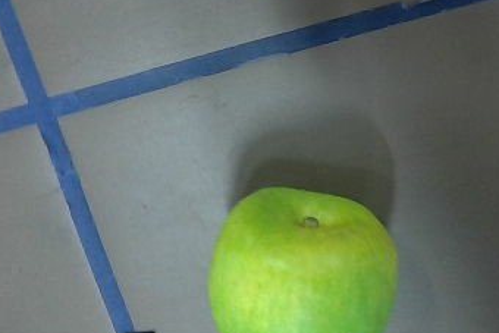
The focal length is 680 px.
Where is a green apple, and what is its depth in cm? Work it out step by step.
Location: (303, 266)
Opposite edges: (210, 270), (391, 307)
Size in the image = √((391 − 210)² + (307 − 270)²) = 185 px
Real size ≈ 7.4 cm
Depth = focal length × real size ÷ size in the image = 680 × 7.4 ÷ 185 = 27.2 cm
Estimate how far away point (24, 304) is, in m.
0.344
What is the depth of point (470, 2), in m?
0.302
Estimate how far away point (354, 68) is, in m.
0.311
